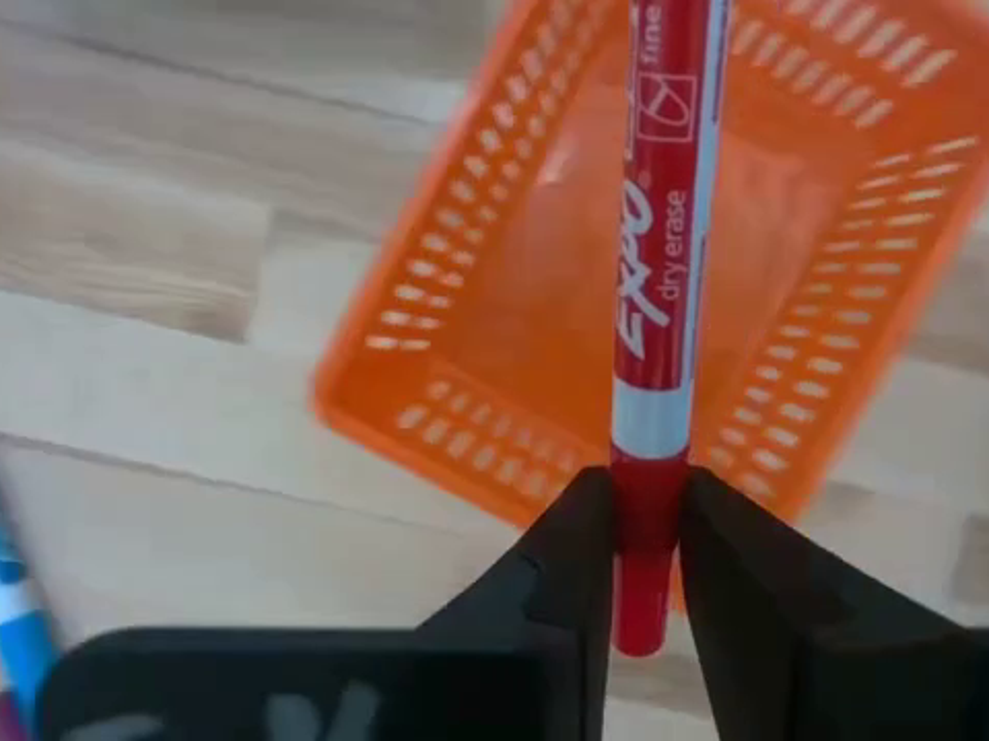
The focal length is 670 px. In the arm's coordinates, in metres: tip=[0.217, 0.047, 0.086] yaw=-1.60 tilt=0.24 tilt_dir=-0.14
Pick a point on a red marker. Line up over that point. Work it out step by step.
Red marker: at (652, 248)
Going straight down, the gripper lands at: (644, 485)
Error right in the picture ≈ -0.003 m
Error up in the picture ≈ 0.037 m
Picture right, in the arm's axes = (cos(yaw), sin(yaw)) = (cos(-1.60), sin(-1.60)) = (-0.029, -1.000)
Picture up, in the arm's axes = (-sin(yaw), cos(yaw)) = (1.000, -0.029)
Move = error right * picture right + error up * picture up = -0.003 * (-0.029, -1.000) + 0.037 * (1.000, -0.029) = (0.037, 0.002) m
Target = tip + move = (0.217, 0.047) + (0.037, 0.002) = (0.254, 0.049) m
Length of the move = sqrt(0.037^2 + 0.002^2) = 0.037 m
Lined up already (within 0.02 m)? 0.037 >= 0.02, so no
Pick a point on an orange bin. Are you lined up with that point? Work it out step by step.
Orange bin: at (769, 252)
Going straight down, the gripper lands at: (644, 485)
Error right in the picture ≈ 0.050 m
Error up in the picture ≈ 0.043 m
Picture right, in the arm's axes = (cos(yaw), sin(yaw)) = (cos(-1.60), sin(-1.60)) = (-0.029, -1.000)
Picture up, in the arm's axes = (-sin(yaw), cos(yaw)) = (1.000, -0.029)
Move = error right * picture right + error up * picture up = 0.050 * (-0.029, -1.000) + 0.043 * (1.000, -0.029) = (0.042, -0.051) m
Target = tip + move = (0.217, 0.047) + (0.042, -0.051) = (0.259, -0.004) m
Length of the move = sqrt(0.042^2 + (-0.051)^2) = 0.066 m
Lined up (within 0.02 m)? 0.066 >= 0.02, so no
